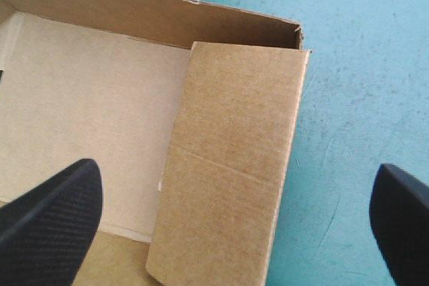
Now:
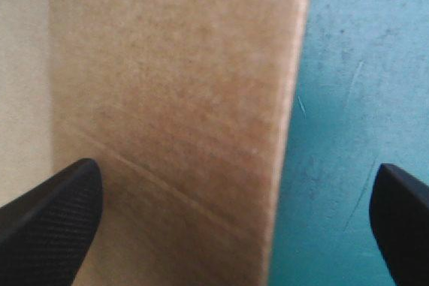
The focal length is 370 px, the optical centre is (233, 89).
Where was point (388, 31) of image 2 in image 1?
[347, 122]
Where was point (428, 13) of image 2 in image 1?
[369, 115]
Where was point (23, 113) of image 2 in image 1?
[128, 152]
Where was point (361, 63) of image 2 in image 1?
[332, 139]
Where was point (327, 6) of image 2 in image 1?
[314, 105]
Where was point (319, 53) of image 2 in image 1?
[308, 131]
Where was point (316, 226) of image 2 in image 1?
[302, 240]
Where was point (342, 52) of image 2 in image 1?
[322, 132]
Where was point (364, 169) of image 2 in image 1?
[333, 204]
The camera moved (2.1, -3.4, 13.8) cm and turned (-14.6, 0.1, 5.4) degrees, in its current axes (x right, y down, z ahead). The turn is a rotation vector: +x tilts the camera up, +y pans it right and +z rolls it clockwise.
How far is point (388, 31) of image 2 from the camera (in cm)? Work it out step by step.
Same point in image 1: (347, 122)
Lens distortion: small
Without the rotation = (347, 122) rotated by (14.6, -0.1, -5.4) degrees = (346, 16)
Disparity in x = 346 - 388 = -42 px
Pixels from centre = 346 - 233 = 113 px
Depth = (focal length * move right - pixels from centre * move ahead) / disparity = (370 * 2.1 - 113 * 13.8) / (-42) = (777 - 1559.4) / (-42) = -782.4 / (-42) = 18.6 cm
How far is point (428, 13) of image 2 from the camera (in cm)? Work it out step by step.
Same point in image 1: (369, 115)
Lens distortion: small
Without the rotation = (369, 115) rotated by (14.6, -0.1, -5.4) degrees = (368, 7)
Disparity in x = 368 - 428 = -60 px
Pixels from centre = 368 - 233 = 135 px
Depth = (focal length * move right - pixels from centre * move ahead) / disparity = (370 * 2.1 - 135 * 13.8) / (-60) = (777 - 1863) / (-60) = -1086 / (-60) = 18.1 cm
